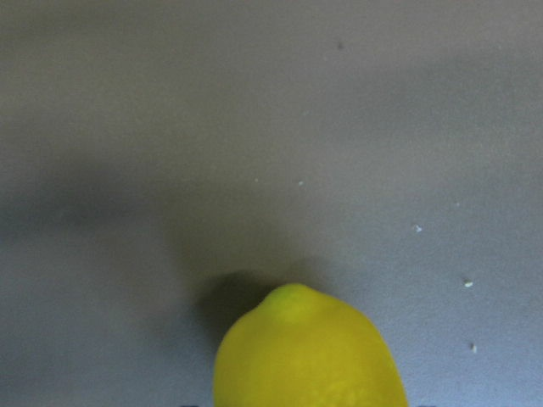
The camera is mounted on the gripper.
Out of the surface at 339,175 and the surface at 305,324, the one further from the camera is the surface at 339,175.
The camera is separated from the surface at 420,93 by 6.1 inches.
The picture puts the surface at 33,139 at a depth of 5.9 inches.
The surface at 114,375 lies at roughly 6.3 inches from the camera.
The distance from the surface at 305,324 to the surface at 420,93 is 4.0 inches.
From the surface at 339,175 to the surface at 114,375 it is 4.8 inches.
